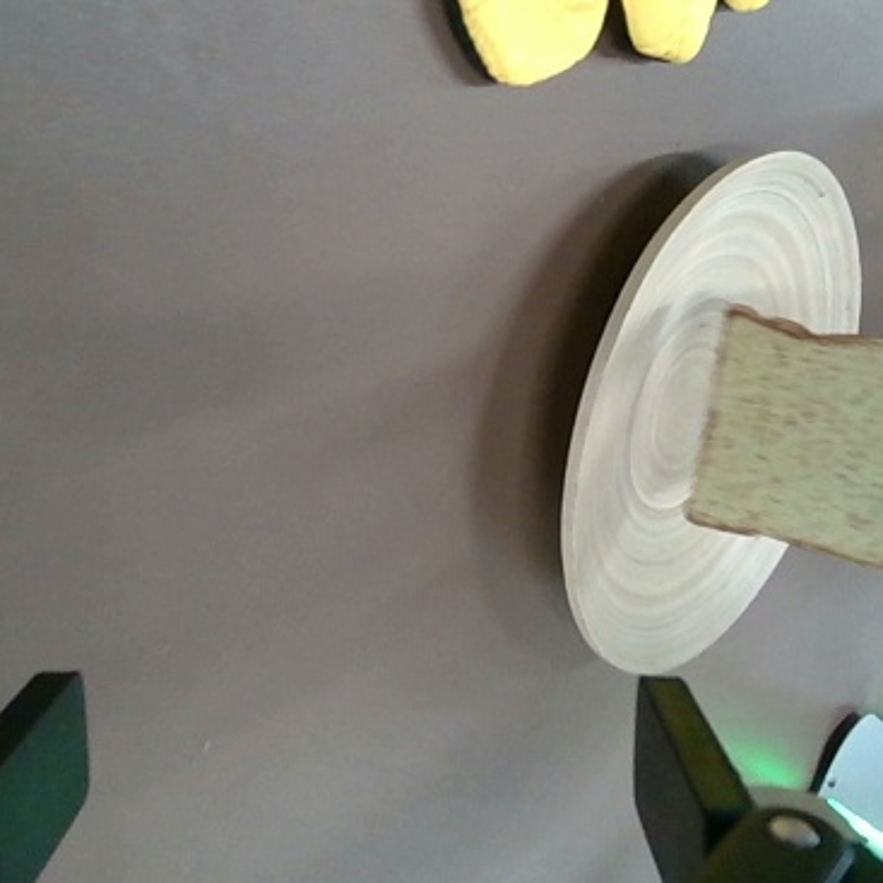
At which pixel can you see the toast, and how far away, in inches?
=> column 843, row 475, 18 in
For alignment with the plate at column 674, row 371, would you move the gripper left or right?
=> right
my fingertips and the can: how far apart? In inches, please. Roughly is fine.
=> no can in this image
